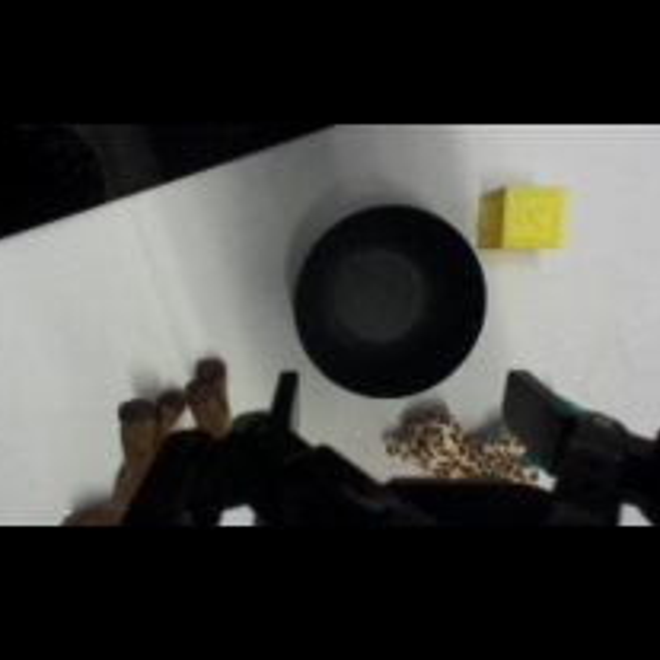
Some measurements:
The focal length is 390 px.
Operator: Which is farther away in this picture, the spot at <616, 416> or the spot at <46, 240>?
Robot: The spot at <616, 416>
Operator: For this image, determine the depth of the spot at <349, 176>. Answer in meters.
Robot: 0.389 metres
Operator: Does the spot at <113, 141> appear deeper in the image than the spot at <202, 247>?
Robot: Yes
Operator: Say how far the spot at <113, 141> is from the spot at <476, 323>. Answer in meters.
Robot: 1.317 metres
